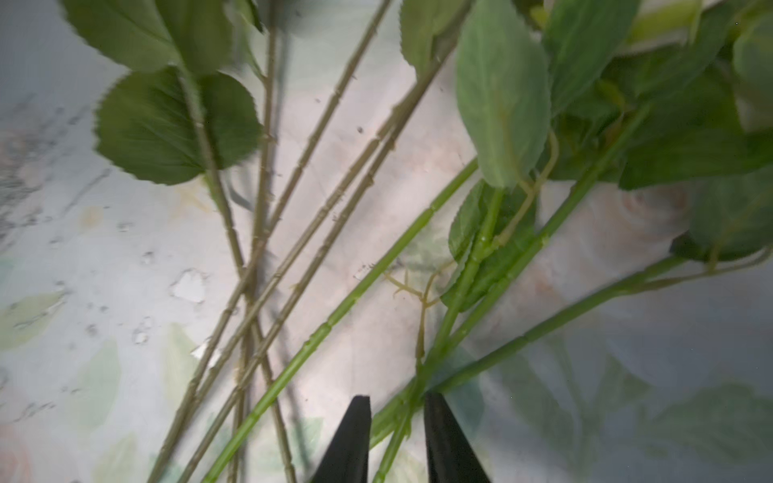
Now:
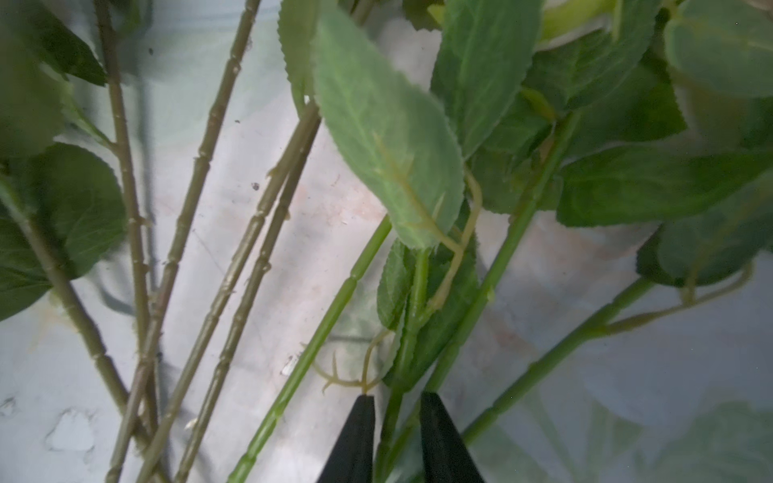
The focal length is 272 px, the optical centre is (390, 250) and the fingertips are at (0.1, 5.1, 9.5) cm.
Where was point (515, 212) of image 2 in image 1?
[578, 179]
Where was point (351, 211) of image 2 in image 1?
[432, 163]
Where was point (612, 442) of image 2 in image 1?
[620, 393]
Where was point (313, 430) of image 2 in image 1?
[371, 326]
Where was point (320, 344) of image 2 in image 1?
[393, 258]
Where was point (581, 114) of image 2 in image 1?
[649, 107]
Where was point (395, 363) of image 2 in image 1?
[457, 284]
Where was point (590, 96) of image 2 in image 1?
[658, 93]
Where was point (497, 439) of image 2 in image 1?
[520, 366]
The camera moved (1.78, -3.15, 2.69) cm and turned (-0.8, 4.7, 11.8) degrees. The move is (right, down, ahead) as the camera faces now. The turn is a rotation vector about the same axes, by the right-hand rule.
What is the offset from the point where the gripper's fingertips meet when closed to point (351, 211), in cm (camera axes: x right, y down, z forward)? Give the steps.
In image 1: (432, 163)
Lens distortion: small
Without the rotation = (432, 163) rotated by (0.8, -4.7, -11.8) degrees = (391, 155)
Disparity in y = 155 - 211 = -56 px
Pixels from centre = 155 - 250 = -95 px
Depth = (focal length * move down - pixels from centre * move ahead) / disparity = (272 * (-3.15) - (-95) * 2.69) / (-56) = (-856.8 - (-255.55)) / (-56) = -601.25 / (-56) = 10.7 cm
Right of the camera = (x - centre x) * depth / focal length = (351 - 390) * 10.7 / 272 = -1.5 cm
Down from the camera = (y - centre y) * depth / focal length = (211 - 250) * 10.7 / 272 = -1.5 cm
Offset = (right, down, depth) - fingertips = (-1.5, -1.5, 10.7) - (0.1, 5.1, 9.5) = (-1.6, -6.6, 1.2) cm
Would the fingertips close on that exact spot? no
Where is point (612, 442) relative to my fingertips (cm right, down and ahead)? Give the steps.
In image 1: (620, 393)
Lens distortion: small
Without the rotation = (620, 393) rotated by (0.8, -4.7, -11.8) degrees = (605, 335)
Disparity in y = 335 - 442 = -107 px
Pixels from centre = 335 - 250 = 85 px
Depth = (focal length * move down - pixels from centre * move ahead) / disparity = (272 * (-3.15) - 85 * 2.69) / (-107) = (-856.8 - 228.65) / (-107) = -1085.45 / (-107) = 10.1 cm
Right of the camera ~ 8.3 cm
Down from the camera ~ 6.6 cm
Offset = (right, down, depth) - fingertips = (8.3, 6.6, 10.1) - (0.1, 5.1, 9.5) = (8.2, 1.5, 0.6) cm
Would the fingertips close on that exact spot? no
